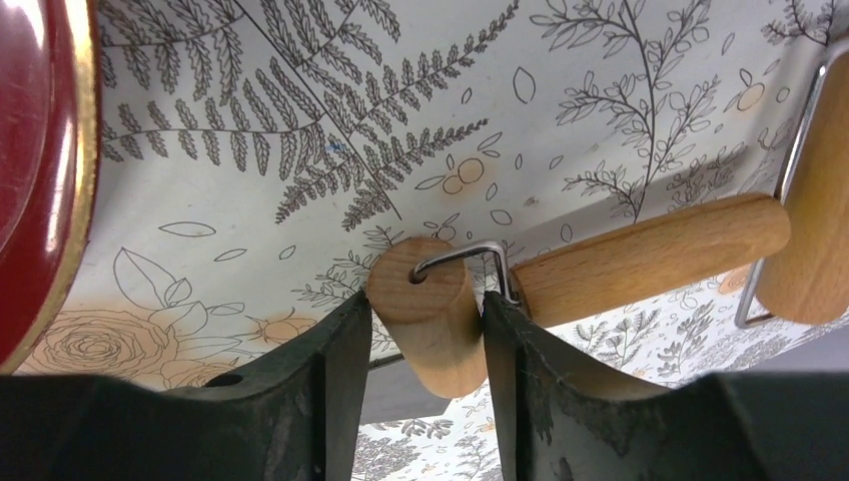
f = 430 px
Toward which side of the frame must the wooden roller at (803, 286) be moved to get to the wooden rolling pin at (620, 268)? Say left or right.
Left
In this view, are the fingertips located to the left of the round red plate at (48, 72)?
No
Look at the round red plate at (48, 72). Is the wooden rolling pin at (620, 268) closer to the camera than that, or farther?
Farther
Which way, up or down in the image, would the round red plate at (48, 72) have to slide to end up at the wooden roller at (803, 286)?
Down
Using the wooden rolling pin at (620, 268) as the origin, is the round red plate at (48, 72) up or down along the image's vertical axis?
Up
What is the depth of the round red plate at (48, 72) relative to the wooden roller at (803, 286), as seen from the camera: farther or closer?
Closer
